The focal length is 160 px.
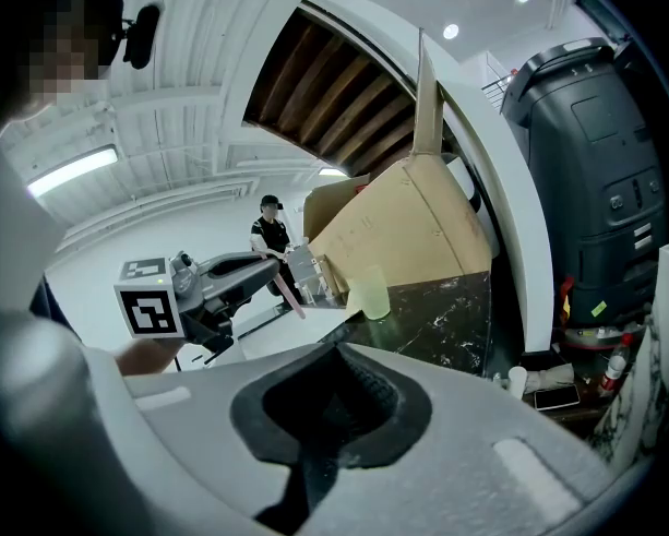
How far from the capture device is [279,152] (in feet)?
6.896

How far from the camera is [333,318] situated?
0.442 m

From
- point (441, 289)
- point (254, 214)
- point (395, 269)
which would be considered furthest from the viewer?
point (254, 214)

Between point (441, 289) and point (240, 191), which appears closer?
point (441, 289)

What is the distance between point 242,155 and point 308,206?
218.8cm

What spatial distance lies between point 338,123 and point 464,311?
2.016m

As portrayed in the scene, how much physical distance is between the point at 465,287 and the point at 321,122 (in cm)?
198.2

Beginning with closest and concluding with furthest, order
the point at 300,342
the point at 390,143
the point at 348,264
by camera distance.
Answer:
the point at 300,342, the point at 348,264, the point at 390,143

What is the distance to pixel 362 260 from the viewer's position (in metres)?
0.488

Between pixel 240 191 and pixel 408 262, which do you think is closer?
pixel 408 262

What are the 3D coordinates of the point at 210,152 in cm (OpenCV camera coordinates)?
(-161.5, -148.8, 156.3)

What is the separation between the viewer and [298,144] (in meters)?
1.633

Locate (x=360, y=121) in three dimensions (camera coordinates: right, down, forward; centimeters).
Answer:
(27.1, -153.2, 137.1)

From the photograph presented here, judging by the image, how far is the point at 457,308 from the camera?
222 millimetres

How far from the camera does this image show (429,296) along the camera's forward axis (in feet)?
1.003

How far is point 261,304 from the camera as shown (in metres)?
2.502

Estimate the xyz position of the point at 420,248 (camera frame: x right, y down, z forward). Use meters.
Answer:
(0.195, -0.044, 0.345)

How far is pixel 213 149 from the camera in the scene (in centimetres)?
132.6

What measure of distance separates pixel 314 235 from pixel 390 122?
1618 mm

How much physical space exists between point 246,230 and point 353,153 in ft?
6.626

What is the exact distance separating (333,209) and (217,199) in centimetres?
257.1

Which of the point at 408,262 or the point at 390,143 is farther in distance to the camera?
the point at 390,143

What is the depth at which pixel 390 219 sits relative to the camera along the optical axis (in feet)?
1.184
